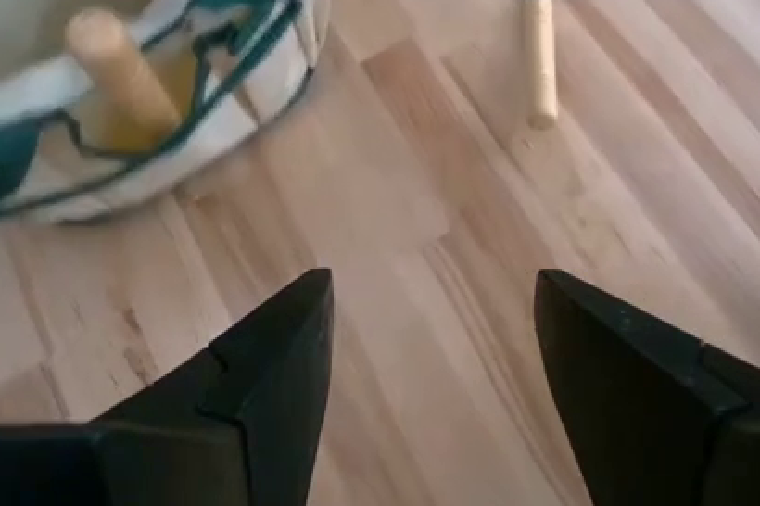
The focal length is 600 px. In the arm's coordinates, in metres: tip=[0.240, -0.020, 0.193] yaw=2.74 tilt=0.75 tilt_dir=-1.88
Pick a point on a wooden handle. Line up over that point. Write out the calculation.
Wooden handle: at (538, 8)
Spot straight below the gripper: (443, 377)
Offset right in the image ≈ 0.066 m
Offset up in the image ≈ 0.214 m
Image right, in the arm's axes = (cos(yaw), sin(yaw)) = (cos(2.74), sin(2.74)) = (-0.920, 0.391)
Image up, in the arm's axes = (-sin(yaw), cos(yaw)) = (-0.391, -0.920)
Move = offset right × image right + offset up × image up = 0.066 × (-0.920, 0.391) + 0.214 × (-0.391, -0.920) = (-0.144, -0.171) m
Goal = tip + move = (0.240, -0.020) + (-0.144, -0.171) = (0.096, -0.191) m
Distance to move = √((-0.144)² + (-0.171)²) = 0.224 m
Already lined up (within 0.02 m)? 0.224 ≥ 0.02, so no
